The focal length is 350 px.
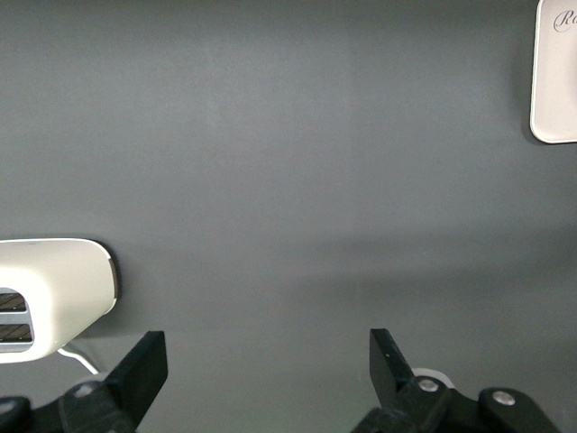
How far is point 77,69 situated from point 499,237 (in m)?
0.71

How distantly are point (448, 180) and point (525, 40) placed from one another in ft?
0.74

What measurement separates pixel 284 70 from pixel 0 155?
0.47 meters

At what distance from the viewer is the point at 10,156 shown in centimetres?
55.5

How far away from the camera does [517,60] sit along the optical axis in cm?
50.9

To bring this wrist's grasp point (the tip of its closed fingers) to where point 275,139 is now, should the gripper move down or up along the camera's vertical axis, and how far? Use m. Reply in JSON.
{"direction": "up", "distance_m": 0.187}

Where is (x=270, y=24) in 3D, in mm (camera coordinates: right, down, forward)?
(-30, -286, 508)

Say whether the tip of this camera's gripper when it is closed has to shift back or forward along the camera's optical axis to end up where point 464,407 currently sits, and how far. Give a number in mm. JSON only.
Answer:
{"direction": "back", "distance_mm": 62}

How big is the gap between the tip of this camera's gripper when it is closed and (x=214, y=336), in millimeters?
482

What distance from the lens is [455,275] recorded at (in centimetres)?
57.5

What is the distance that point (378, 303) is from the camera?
0.59 m

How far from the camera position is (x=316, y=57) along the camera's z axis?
0.52 m

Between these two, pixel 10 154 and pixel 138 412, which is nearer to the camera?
pixel 138 412

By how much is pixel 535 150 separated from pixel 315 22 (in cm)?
38.7

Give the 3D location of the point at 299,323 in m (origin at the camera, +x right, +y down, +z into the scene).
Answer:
(0.014, 0.177, 0.599)

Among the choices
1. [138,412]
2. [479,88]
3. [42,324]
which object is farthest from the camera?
[479,88]

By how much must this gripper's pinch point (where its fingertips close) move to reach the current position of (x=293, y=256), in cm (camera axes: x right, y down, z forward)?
(1.4, -0.3, 41.2)

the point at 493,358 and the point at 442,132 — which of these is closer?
the point at 442,132

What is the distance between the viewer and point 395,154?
1.770ft

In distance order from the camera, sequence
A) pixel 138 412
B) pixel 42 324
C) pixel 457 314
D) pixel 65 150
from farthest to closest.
pixel 457 314 > pixel 65 150 > pixel 42 324 > pixel 138 412

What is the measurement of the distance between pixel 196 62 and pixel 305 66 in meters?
0.16

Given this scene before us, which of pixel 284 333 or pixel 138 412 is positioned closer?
pixel 138 412

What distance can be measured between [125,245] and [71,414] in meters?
0.53

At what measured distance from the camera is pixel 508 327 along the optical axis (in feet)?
1.94

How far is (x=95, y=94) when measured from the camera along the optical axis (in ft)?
1.75

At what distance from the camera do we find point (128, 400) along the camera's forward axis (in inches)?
4.66

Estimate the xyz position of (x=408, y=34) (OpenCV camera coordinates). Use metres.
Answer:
(0.171, -0.271, 0.506)
